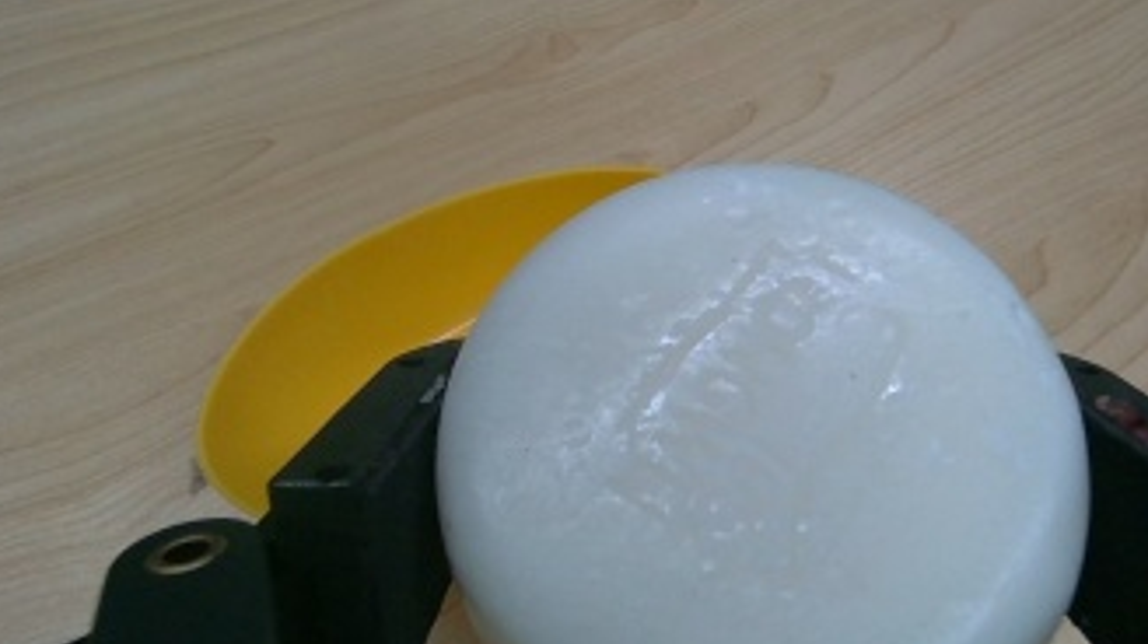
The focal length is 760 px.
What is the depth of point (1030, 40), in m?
0.298
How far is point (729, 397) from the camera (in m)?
0.070
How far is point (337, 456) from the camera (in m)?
0.070
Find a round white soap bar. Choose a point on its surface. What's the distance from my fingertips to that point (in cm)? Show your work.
Where the fingertips would meet: at (726, 397), depth ≈ 11.4 cm
Round white soap bar: at (768, 491), depth ≈ 6.8 cm
Forward = object depth - fingertip depth = 6.8 - 11.4 = -4.6 cm
Right of the fingertips ≈ 0.0 cm
Down from the fingertips ≈ 0.5 cm
Total distance = sqrt(forward^2 + right^2 + down^2) = sqrt((-4.6)^2 + 0.0^2 + 0.5^2) = 4.6 cm
